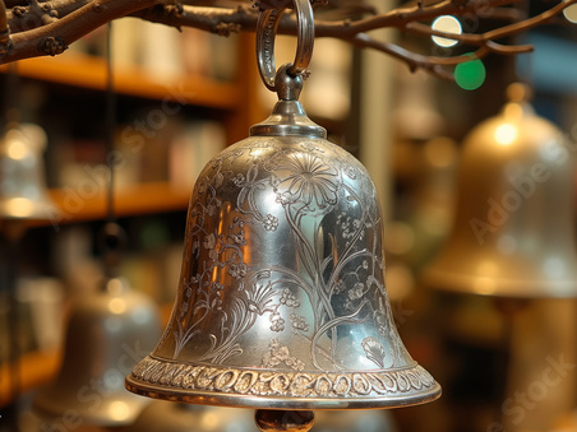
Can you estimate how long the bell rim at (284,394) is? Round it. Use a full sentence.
The true length of the bell rim at (284,394), not its pixel size, is 4 inches.
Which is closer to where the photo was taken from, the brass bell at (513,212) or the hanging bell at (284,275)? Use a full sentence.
Comparing the brass bell at (513,212) with the hanging bell at (284,275), the nearer to the camera is the hanging bell.
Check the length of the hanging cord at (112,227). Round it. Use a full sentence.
The overall length of the hanging cord at (112,227) works out to 5 inches.
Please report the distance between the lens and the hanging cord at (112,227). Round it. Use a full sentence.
Seen from the camera, the hanging cord at (112,227) lies at a depth of 26 inches.
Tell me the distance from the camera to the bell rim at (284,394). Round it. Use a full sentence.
Along the camera's viewing axis, the bell rim at (284,394) is 17 inches out.
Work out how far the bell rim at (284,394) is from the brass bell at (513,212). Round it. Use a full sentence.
The brass bell at (513,212) lies at a distance from the bell rim at (284,394) of about 15 inches.
